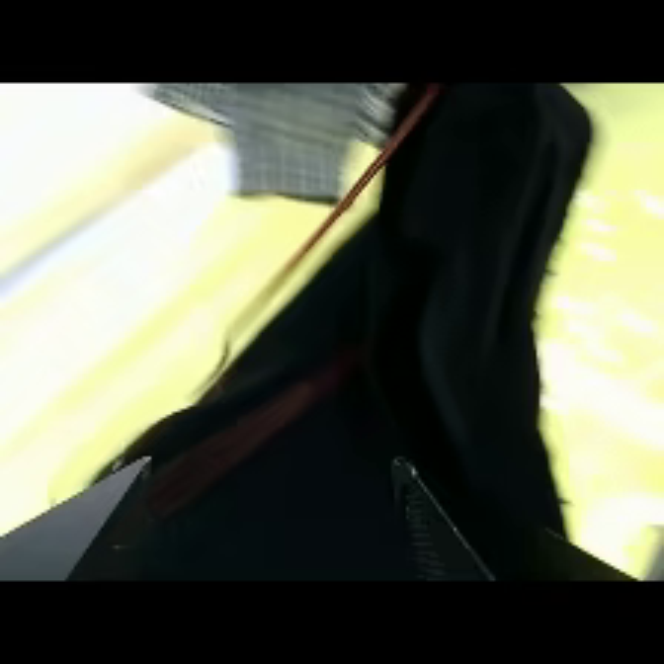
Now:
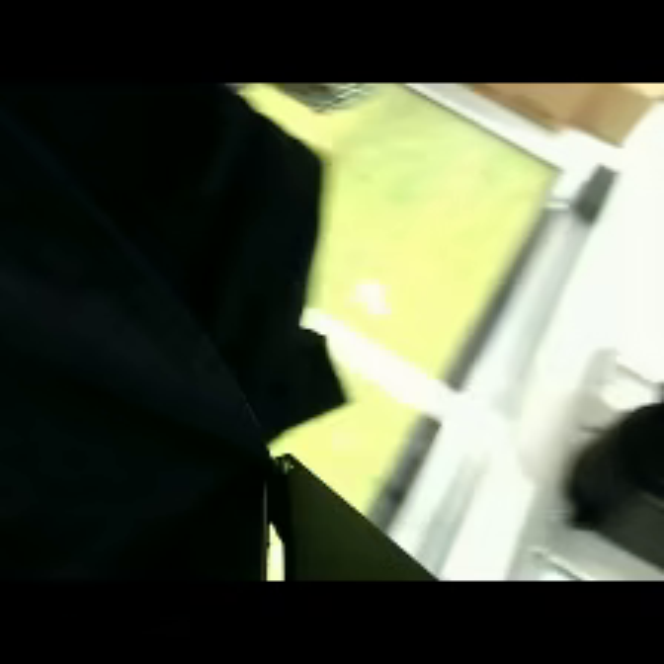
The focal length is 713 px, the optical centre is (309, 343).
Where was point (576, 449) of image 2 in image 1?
out of view
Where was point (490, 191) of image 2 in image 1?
out of view
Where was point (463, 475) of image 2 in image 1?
out of view
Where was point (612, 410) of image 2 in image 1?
out of view
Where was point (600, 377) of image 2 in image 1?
out of view
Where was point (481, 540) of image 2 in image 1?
out of view
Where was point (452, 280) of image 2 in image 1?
out of view
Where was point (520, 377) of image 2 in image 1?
out of view
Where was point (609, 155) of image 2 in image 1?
out of view
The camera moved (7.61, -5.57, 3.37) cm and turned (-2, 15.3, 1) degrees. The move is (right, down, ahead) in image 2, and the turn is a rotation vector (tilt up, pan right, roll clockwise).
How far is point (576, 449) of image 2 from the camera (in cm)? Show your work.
Match in image 1: out of view, so can't triangulate
Depth by eye: about 57.3 cm
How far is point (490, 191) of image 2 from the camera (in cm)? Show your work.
Match in image 1: out of view, so can't triangulate
Depth by eye: about 72.7 cm
